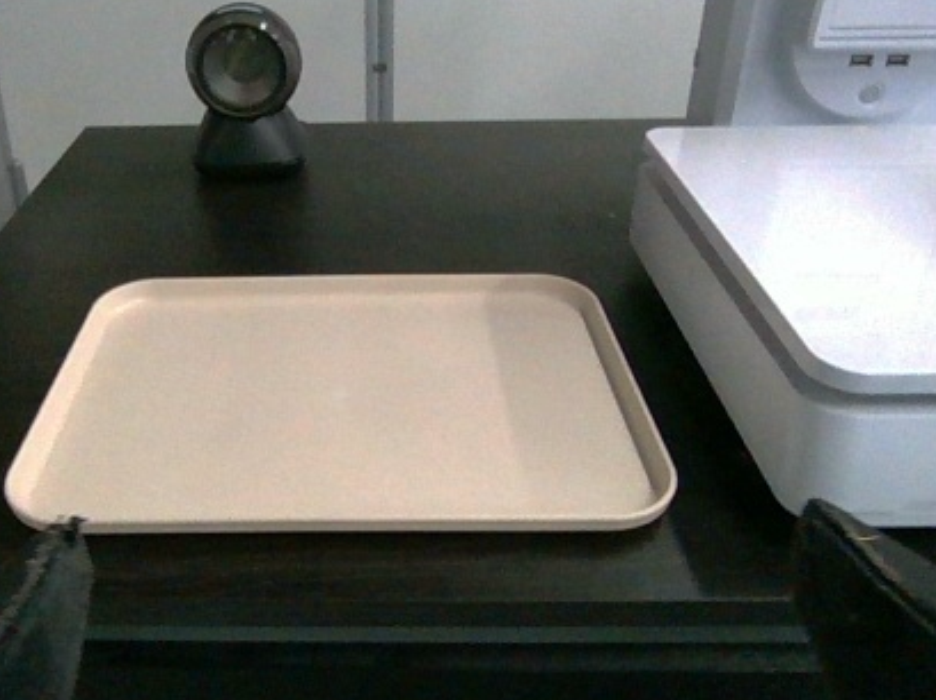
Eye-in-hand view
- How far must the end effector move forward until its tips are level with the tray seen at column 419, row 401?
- about 0.317 meters
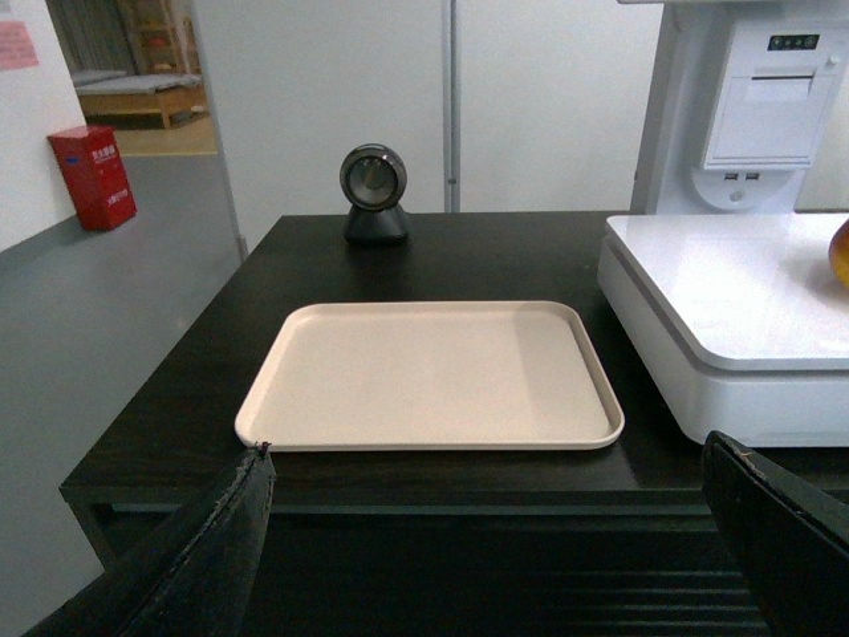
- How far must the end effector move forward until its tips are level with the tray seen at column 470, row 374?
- about 0.316 meters
